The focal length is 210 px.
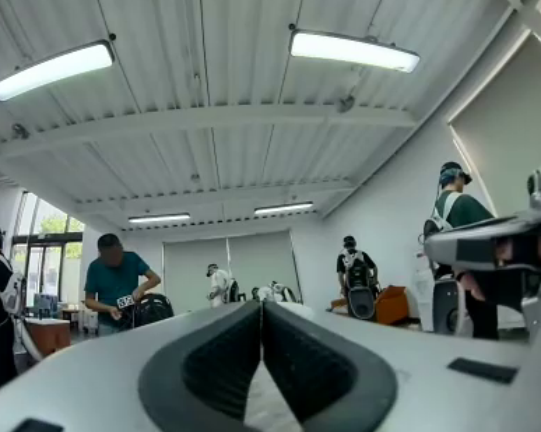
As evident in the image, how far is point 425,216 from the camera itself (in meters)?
2.838

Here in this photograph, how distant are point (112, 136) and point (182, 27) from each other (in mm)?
1290

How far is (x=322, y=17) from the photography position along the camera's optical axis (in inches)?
48.20

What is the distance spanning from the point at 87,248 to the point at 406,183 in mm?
7156

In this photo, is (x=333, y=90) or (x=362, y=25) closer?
(x=362, y=25)

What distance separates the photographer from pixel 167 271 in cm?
472.1

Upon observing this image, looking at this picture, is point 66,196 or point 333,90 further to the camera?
point 66,196

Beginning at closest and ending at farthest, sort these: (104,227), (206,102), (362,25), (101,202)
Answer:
1. (362,25)
2. (206,102)
3. (101,202)
4. (104,227)

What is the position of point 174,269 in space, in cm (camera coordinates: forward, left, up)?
(477.2, 231.1, -131.9)

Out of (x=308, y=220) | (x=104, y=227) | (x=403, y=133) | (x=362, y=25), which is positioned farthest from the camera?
(x=308, y=220)

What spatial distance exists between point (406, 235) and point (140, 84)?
415.9 centimetres

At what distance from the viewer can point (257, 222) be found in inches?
208.80

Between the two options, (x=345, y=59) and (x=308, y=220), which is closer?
(x=345, y=59)

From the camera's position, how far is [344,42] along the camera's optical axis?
1174 millimetres

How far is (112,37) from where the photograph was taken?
1007 mm

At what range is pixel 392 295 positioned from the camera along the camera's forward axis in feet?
10.467

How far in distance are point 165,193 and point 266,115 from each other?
247.9 centimetres

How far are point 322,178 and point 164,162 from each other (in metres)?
2.814

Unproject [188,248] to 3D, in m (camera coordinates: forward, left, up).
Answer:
(4.947, 2.011, -0.813)

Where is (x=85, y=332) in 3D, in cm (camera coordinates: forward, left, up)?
(377.2, 439.7, -295.0)

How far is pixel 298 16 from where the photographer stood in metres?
1.204

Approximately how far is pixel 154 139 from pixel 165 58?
3.575 feet

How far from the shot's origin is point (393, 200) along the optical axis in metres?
3.453
